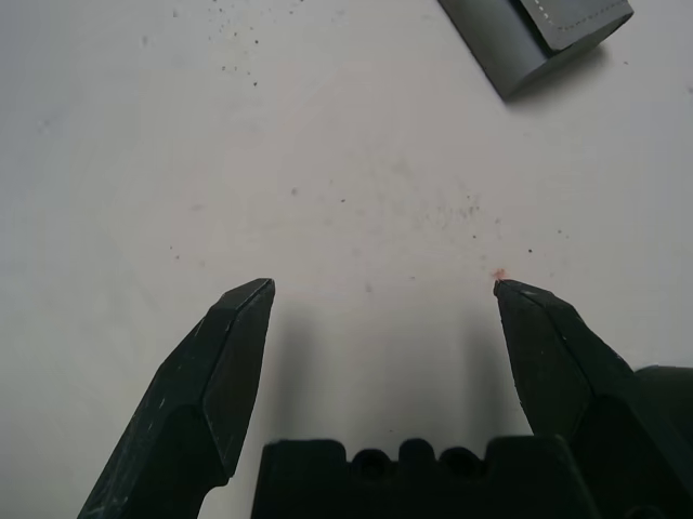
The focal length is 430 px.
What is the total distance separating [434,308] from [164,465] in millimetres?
120

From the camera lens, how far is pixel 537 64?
0.169m

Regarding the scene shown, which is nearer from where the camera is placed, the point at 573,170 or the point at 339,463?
the point at 339,463

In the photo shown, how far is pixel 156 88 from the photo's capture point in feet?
0.533

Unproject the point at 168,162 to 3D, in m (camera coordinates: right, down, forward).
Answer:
(-0.065, -0.035, 0.160)

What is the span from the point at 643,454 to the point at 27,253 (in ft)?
0.593

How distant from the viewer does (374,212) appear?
0.170m

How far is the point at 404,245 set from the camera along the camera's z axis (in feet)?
0.557

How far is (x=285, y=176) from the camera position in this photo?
0.545 ft

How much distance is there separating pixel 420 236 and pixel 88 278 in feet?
0.409

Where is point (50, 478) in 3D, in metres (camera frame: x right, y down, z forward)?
(-0.097, 0.074, 0.140)

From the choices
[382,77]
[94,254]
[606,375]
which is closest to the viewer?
[606,375]

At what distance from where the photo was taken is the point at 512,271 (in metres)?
0.175

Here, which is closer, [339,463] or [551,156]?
[339,463]

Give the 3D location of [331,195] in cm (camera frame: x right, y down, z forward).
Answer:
(-0.3, -2.4, 16.8)

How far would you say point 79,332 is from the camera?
14.7 centimetres

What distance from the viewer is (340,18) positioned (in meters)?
0.178

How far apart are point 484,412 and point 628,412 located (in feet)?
0.328

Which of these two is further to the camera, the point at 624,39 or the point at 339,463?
the point at 624,39

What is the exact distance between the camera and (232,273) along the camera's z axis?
0.519 feet

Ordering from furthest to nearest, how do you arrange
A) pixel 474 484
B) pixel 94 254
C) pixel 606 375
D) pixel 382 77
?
pixel 382 77, pixel 94 254, pixel 606 375, pixel 474 484

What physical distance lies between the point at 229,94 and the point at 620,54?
0.591 feet
